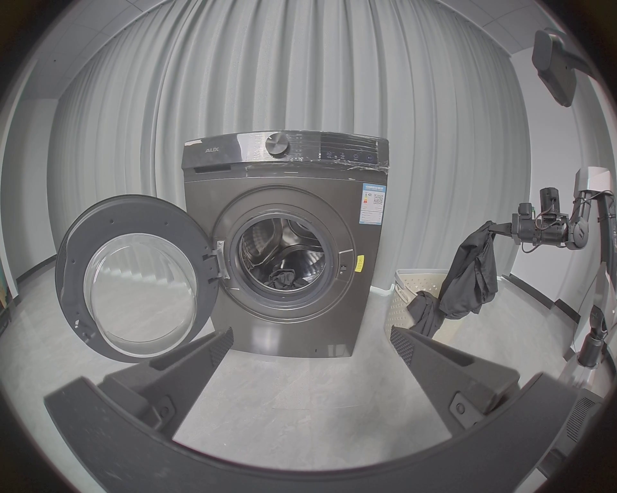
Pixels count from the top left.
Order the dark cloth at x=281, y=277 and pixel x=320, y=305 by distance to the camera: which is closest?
Pixel x=320, y=305
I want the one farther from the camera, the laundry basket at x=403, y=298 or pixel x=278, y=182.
The laundry basket at x=403, y=298
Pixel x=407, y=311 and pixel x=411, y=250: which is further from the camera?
Pixel x=411, y=250
